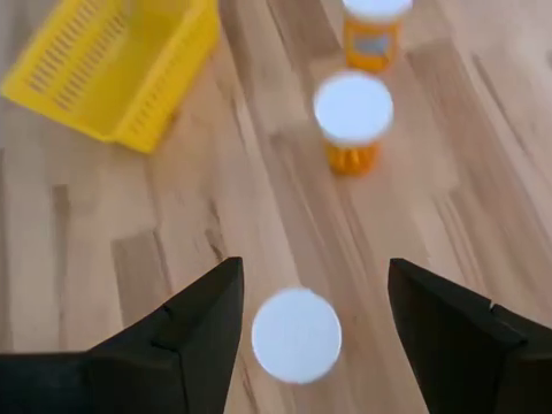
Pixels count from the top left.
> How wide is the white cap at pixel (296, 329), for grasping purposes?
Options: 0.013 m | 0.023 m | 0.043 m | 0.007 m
0.043 m
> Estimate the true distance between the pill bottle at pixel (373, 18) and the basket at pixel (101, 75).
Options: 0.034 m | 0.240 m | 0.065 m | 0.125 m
0.240 m
